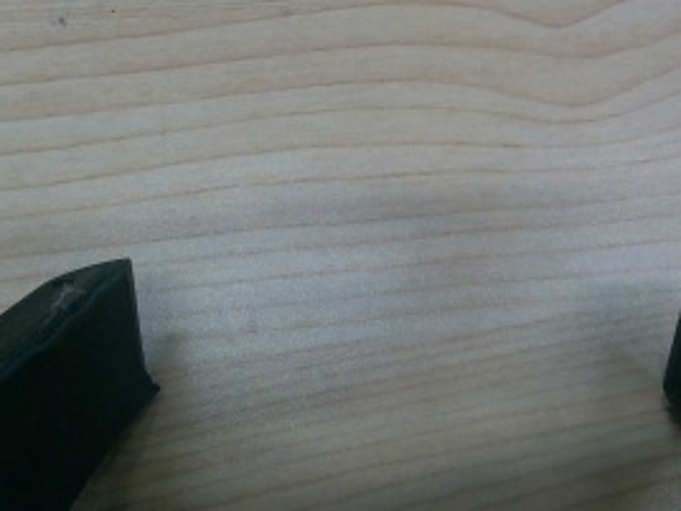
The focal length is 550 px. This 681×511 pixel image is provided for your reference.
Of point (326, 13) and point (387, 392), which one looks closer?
point (387, 392)

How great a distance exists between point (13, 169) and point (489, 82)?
0.11 m

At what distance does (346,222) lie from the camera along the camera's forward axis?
11.3 centimetres

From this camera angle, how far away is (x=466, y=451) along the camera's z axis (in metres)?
0.09

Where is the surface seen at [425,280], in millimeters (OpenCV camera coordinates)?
(17, 5, 107)

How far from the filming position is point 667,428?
0.306 ft

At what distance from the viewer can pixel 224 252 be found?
0.363ft

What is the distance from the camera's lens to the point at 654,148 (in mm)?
119

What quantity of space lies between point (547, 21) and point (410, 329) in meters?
0.09

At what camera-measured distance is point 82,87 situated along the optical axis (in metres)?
0.13

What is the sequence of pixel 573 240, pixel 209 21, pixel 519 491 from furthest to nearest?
pixel 209 21 → pixel 573 240 → pixel 519 491

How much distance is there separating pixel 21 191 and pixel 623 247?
12.5 cm

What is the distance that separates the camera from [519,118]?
123mm

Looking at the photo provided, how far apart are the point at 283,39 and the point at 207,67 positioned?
0.02 meters

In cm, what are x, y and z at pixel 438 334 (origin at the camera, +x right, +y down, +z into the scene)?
(1.8, 1.5, 10.2)

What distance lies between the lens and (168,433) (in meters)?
0.10

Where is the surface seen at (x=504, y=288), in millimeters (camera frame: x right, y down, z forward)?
(32, 6, 106)

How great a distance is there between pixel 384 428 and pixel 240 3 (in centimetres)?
10.9

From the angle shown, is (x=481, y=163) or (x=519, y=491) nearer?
(x=519, y=491)

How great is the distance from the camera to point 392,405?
97 mm

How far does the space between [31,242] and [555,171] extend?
10.9cm

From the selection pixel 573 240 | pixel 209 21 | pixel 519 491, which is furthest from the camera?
pixel 209 21

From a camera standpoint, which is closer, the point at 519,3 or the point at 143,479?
the point at 143,479
